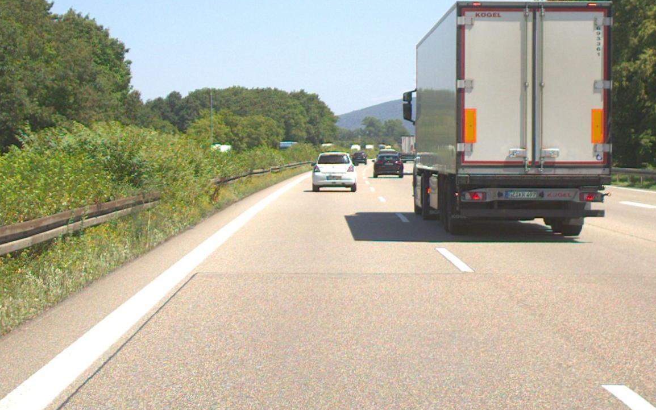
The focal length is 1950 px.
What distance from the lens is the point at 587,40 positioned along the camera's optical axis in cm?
3132

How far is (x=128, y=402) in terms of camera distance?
11703mm

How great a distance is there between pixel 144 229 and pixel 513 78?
6513mm

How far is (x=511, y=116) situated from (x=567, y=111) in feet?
2.93

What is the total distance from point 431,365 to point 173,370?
1.86 m

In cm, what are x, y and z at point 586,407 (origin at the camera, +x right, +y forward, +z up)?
(154, 1161, -120)

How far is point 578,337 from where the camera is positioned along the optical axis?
52.3ft

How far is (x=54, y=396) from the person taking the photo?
12.4 meters

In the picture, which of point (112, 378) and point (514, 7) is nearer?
point (112, 378)

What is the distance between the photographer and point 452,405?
38.3 ft

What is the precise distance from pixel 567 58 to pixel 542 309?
13.2 m

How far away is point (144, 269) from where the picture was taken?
80.4ft

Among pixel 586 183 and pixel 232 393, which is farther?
pixel 586 183

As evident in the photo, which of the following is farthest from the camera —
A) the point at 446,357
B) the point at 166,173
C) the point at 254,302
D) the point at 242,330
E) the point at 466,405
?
the point at 166,173

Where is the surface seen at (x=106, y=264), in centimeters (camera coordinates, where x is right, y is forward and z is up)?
(-271, 2388, -72)

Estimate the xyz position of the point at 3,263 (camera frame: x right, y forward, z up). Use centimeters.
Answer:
(-328, 1974, -59)

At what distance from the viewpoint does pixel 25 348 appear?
14810 millimetres

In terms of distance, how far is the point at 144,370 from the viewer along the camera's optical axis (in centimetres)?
1336

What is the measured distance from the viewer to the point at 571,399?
12008 mm

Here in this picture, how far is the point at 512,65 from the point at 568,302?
12.3 m

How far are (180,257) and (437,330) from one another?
1119cm

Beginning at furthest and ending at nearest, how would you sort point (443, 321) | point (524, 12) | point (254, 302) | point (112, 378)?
point (524, 12), point (254, 302), point (443, 321), point (112, 378)

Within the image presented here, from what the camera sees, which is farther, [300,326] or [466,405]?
[300,326]
